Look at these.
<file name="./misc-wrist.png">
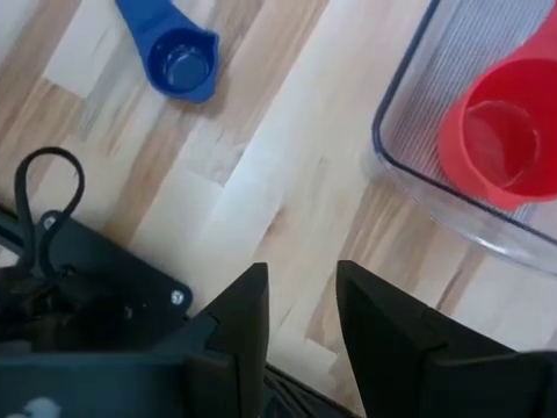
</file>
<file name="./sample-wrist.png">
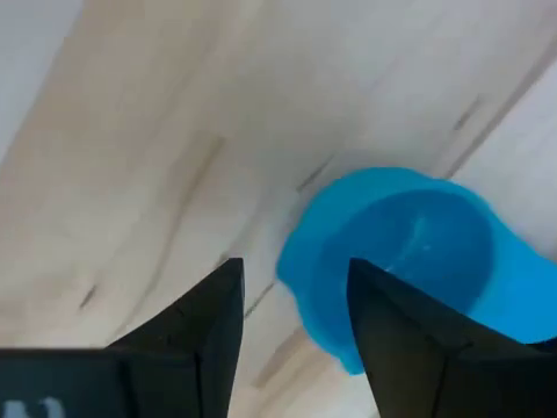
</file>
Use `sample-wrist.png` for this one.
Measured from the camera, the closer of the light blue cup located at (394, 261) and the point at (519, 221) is the light blue cup located at (394, 261).
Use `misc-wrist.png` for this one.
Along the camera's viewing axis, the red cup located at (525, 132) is 26 centimetres out.
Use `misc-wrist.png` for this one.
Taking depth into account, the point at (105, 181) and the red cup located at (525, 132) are 31 centimetres apart.
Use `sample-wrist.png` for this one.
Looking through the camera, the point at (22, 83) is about 11 centimetres away.
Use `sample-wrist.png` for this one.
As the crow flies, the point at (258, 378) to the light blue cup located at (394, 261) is 8 centimetres.
